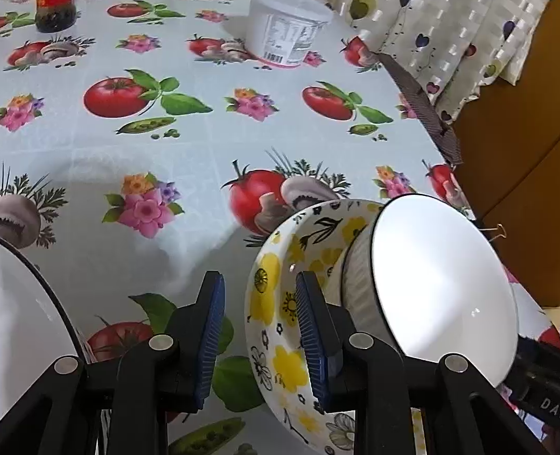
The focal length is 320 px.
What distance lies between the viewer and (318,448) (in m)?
0.123

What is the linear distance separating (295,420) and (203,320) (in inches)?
3.01

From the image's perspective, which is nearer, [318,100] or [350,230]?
[350,230]

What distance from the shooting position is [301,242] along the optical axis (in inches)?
7.81

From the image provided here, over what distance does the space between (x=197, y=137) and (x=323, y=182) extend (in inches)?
4.78

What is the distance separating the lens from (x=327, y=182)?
0.291m

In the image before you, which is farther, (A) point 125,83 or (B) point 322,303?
(A) point 125,83

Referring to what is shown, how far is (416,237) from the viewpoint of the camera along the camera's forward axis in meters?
0.158

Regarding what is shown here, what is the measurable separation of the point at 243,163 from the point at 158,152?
0.242 feet

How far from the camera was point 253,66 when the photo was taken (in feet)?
1.207

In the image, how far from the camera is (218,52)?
36.5 cm

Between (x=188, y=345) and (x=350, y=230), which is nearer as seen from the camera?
(x=188, y=345)

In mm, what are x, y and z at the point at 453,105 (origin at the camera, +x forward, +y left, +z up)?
(830, -546, 362)

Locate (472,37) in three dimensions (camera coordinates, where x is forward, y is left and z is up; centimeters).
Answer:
(65.2, -55.4, 51.0)

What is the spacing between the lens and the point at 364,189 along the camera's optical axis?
302 millimetres

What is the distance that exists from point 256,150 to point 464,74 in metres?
0.822

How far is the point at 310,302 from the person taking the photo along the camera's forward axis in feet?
0.329
